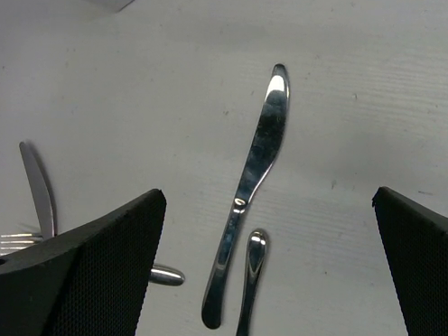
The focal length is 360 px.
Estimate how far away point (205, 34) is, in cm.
29.1
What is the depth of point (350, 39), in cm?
25.6
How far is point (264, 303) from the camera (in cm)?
28.5
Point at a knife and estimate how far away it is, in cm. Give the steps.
Location: (269, 135)
Opposite edges: (209, 328), (287, 74)
Size in pixels = √((287 − 209)² + (328 − 74)²) = 266 px
Actual size ≈ 22.0 cm
Distance = focal length × actual size ÷ size in pixels = 360 × 22.0 ÷ 266 = 29.8 cm
